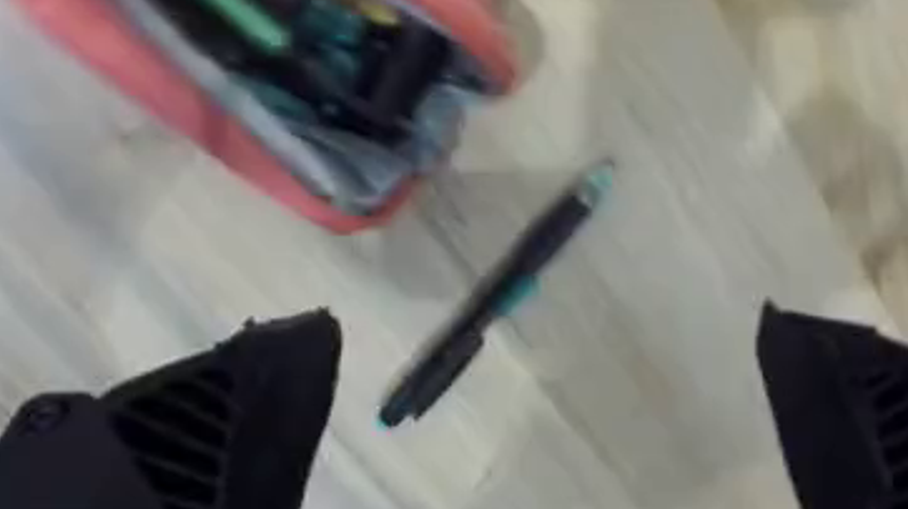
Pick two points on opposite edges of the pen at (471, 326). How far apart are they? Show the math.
Real size ~ 14.3 cm
Endpoints: (385, 425), (613, 165)
Size in pixels = sqrt((613 - 385)**2 + (425 - 165)**2) = 346 px
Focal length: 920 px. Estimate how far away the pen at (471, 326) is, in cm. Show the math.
Distance from the camera = focal length * real size / size in pixels = 920 * 14.3 / 346 = 38.0 cm
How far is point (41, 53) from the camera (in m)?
0.33
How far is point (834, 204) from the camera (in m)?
0.36
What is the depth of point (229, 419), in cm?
14.7
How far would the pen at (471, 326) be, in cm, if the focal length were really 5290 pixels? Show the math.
Distance from the camera = focal length * real size / size in pixels = 5290 * 14.3 / 346 = 218.6 cm
